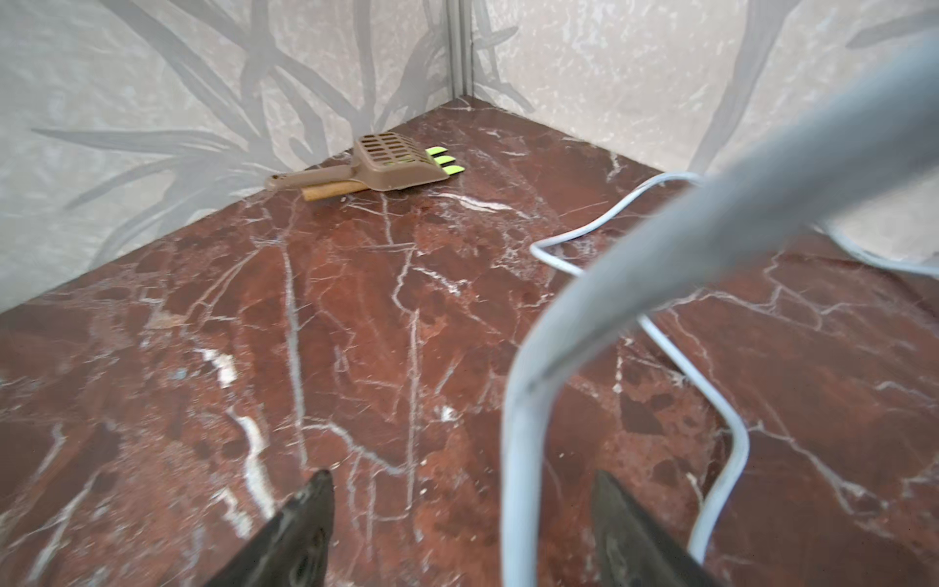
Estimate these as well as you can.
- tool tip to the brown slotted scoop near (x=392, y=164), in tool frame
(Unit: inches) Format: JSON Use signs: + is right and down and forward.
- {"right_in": -3.0, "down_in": -1.9, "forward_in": 12.6}
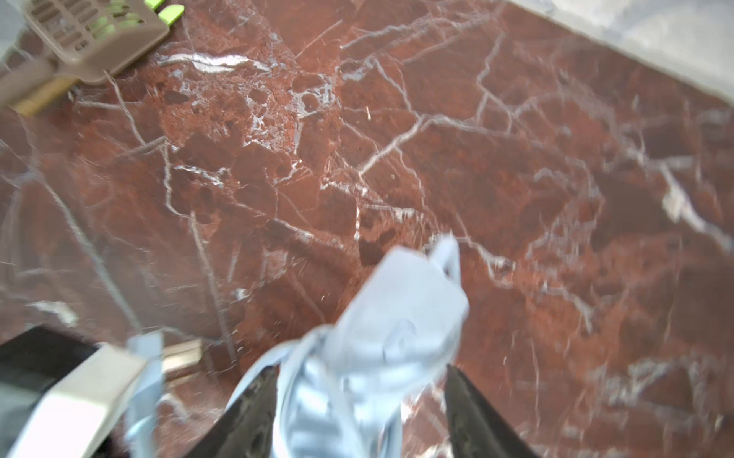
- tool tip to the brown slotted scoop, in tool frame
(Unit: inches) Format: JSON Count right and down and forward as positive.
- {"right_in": -9.9, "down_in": -5.3, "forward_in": 9.0}
